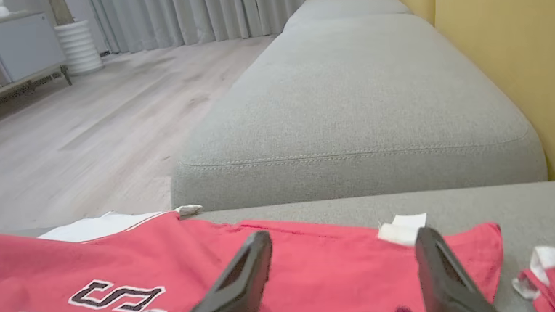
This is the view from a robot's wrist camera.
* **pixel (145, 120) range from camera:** 1.89 meters
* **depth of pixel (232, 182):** 0.54 meters
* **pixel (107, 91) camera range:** 2.56 meters
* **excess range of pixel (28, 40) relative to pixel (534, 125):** 2.06 meters
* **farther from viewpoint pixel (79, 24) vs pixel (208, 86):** pixel (79, 24)
